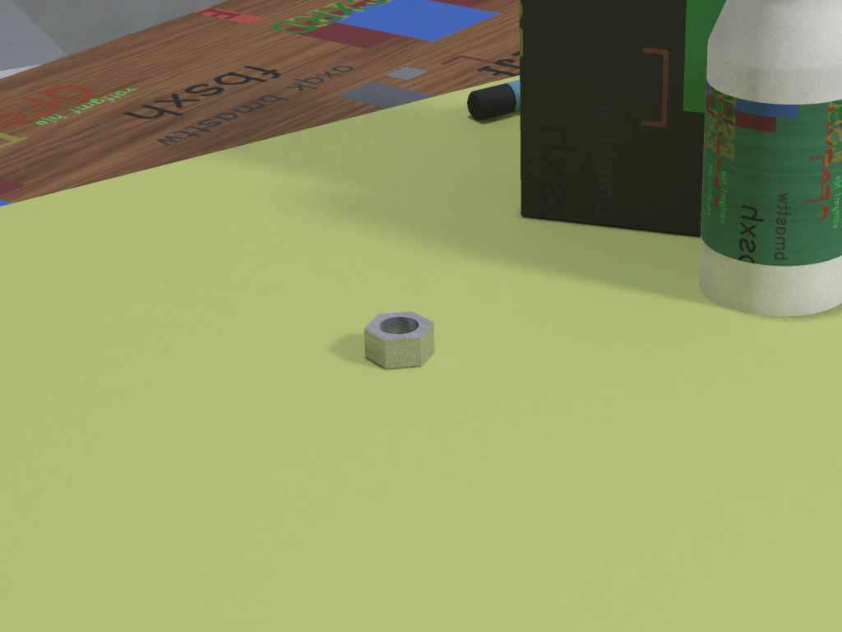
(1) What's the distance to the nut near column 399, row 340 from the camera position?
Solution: The depth at the nut near column 399, row 340 is 47.6 centimeters.
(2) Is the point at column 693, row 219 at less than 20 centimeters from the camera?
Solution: No
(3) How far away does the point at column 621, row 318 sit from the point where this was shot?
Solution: From where the picture was taken, the point at column 621, row 318 is about 50.3 centimeters away.
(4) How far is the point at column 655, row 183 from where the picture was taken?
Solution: The camera is separated from the point at column 655, row 183 by 54.8 centimeters.
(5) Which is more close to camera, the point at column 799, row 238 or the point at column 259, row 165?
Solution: Of the two, the point at column 799, row 238 and the point at column 259, row 165, the one nearest the camera is the point at column 799, row 238.
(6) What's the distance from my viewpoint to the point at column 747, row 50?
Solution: Relative to the camera, the point at column 747, row 50 sits at a depth of 47.4 centimeters.
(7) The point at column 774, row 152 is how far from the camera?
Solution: Looking through the camera, the point at column 774, row 152 is about 48.1 centimeters away.
